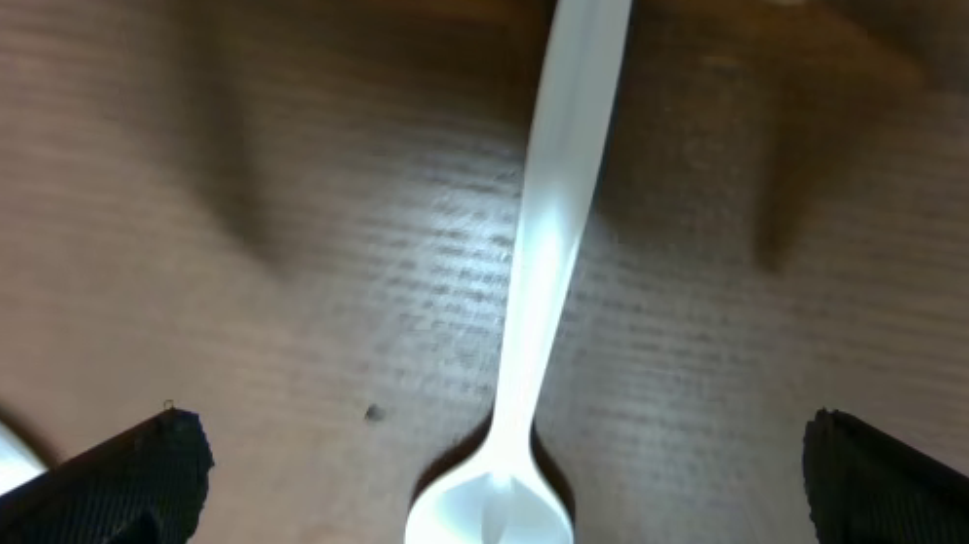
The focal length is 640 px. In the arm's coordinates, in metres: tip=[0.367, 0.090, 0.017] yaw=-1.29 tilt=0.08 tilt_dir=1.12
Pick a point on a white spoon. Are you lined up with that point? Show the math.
White spoon: at (486, 521)
Where the gripper would land: (502, 346)
Gap right in the picture ≈ -0.003 m
Gap up in the picture ≈ -0.044 m
Picture right, in the arm's axes = (cos(yaw), sin(yaw)) = (cos(-1.29), sin(-1.29)) = (0.277, -0.961)
Picture up, in the arm's axes = (-sin(yaw), cos(yaw)) = (0.961, 0.277)
Move = gap right × picture right + gap up × picture up = -0.003 × (0.277, -0.961) + (-0.044) × (0.961, 0.277) = (-0.043, -0.009) m
Target = tip + move = (0.367, 0.090) + (-0.043, -0.009) = (0.324, 0.081) m
Length of the move = √((-0.043)² + (-0.009)²) = 0.044 m
Lined up (within 0.02 m)? 0.044 ≥ 0.02, so no
